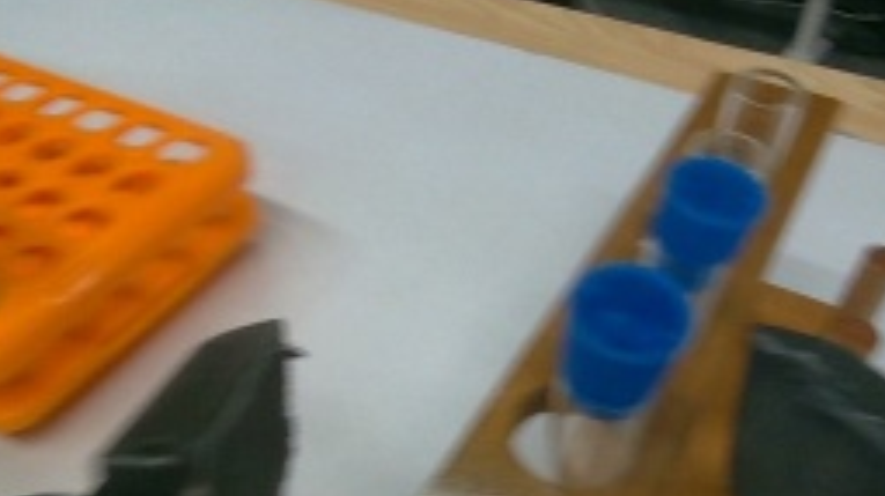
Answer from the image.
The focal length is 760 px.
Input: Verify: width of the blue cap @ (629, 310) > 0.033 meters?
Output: no
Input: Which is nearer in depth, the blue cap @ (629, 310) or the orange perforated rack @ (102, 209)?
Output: the blue cap
